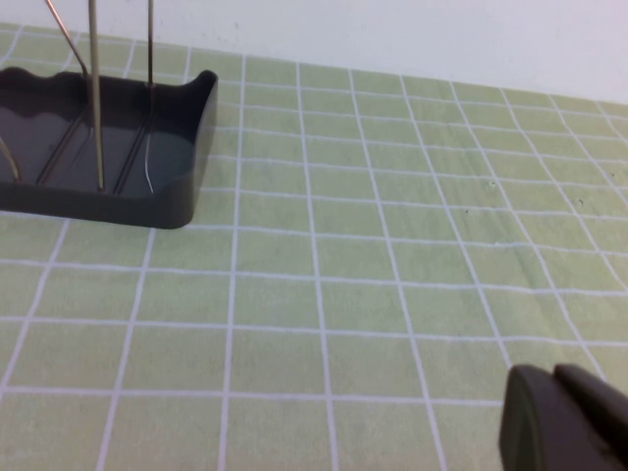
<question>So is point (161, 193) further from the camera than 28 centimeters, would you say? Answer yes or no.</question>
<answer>Yes</answer>
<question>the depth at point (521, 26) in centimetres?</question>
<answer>Around 57.6 centimeters</answer>
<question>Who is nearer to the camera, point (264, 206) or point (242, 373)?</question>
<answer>Point (242, 373)</answer>
